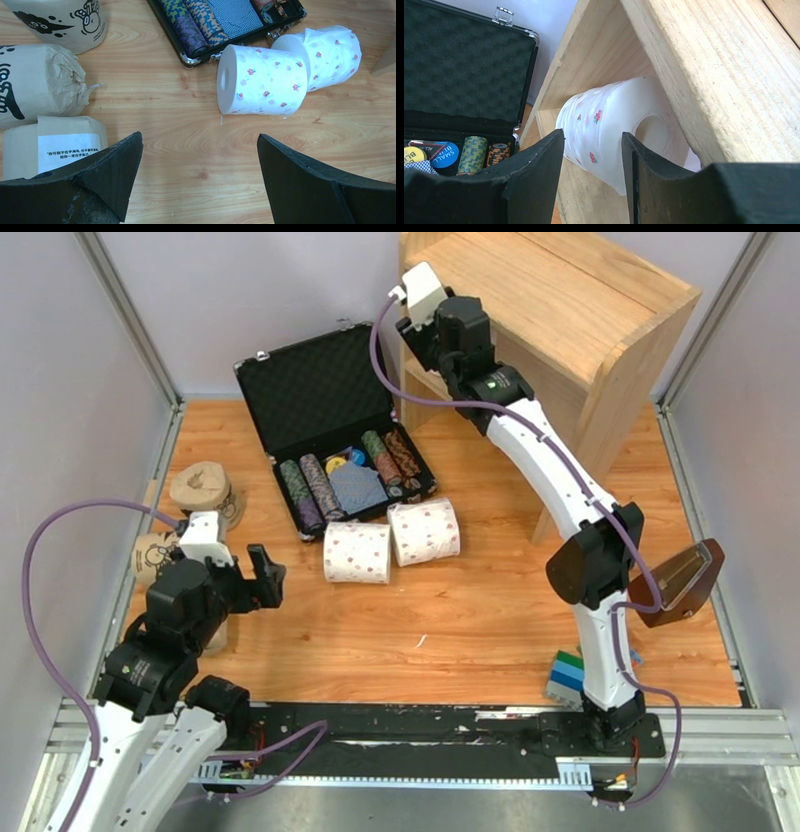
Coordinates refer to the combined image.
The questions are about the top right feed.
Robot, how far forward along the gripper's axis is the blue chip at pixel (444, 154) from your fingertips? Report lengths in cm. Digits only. 8.9
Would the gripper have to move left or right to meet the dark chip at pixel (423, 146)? left
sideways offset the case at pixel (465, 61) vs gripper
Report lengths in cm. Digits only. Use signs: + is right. -21.7
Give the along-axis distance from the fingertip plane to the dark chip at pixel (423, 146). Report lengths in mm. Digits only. 95
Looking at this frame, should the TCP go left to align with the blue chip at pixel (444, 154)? Yes.
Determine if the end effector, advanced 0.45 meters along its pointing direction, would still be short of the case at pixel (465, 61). No.
